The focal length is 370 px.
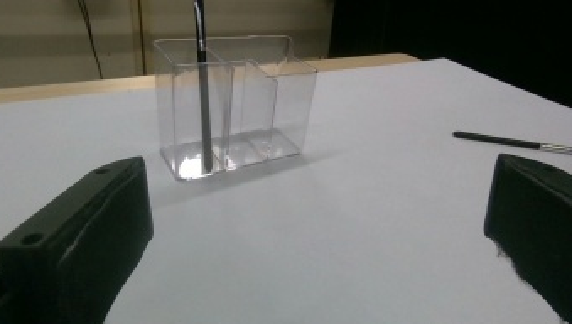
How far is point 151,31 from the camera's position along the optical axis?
1.444m

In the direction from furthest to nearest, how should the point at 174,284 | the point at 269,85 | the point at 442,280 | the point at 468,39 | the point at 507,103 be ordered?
the point at 468,39
the point at 507,103
the point at 269,85
the point at 442,280
the point at 174,284

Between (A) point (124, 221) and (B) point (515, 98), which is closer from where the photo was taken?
(A) point (124, 221)

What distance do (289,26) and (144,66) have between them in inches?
29.15

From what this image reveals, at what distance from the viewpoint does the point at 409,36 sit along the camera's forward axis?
4.680 ft

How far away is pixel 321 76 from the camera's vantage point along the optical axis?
1.821ft

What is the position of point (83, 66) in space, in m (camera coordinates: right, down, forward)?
(-0.762, -0.359, 1.349)

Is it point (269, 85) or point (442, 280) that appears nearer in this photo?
point (442, 280)

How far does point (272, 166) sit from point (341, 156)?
0.248ft

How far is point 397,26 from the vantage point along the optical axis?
147.8cm

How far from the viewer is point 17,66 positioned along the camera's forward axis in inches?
48.38

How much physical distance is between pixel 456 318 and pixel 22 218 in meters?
0.291

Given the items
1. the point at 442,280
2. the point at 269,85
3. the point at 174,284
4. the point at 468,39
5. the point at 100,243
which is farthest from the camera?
the point at 468,39

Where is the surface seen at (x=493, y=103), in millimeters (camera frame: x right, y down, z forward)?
(310, -87, 543)

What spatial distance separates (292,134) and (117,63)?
132.2 centimetres

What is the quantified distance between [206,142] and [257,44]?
0.108 metres

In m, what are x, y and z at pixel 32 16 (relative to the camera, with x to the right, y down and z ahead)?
(-0.842, -0.486, 1.180)

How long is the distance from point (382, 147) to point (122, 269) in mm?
348

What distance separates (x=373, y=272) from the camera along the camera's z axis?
24.9 centimetres

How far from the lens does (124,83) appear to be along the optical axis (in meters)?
0.503

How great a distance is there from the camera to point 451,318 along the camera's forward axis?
22.7cm

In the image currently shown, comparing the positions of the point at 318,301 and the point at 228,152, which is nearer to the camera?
the point at 318,301

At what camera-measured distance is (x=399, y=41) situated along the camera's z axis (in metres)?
1.483
